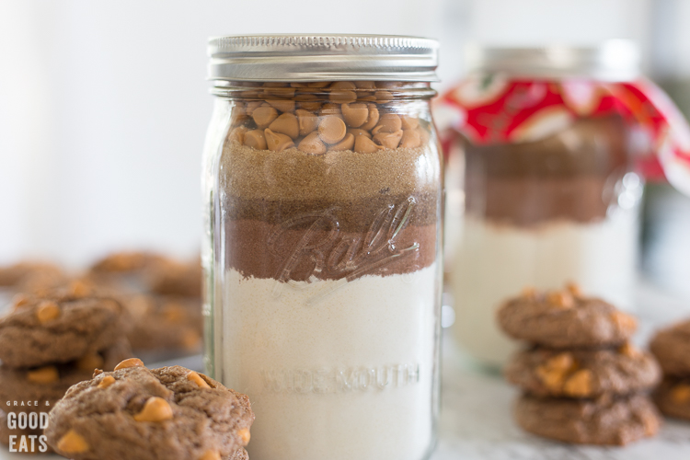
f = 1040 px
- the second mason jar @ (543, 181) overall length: 17 cm
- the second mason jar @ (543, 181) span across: 10 cm
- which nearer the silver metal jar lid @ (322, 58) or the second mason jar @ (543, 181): The silver metal jar lid
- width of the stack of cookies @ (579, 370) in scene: 7 cm
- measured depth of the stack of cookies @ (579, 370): 48 cm
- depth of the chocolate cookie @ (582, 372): 48 cm
